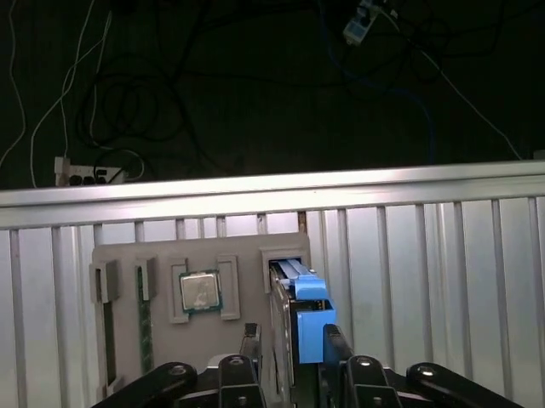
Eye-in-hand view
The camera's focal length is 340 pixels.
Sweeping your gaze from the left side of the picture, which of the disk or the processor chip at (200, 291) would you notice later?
The disk.

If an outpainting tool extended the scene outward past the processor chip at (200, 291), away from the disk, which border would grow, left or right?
Left.

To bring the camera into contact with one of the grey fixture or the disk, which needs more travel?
The grey fixture.

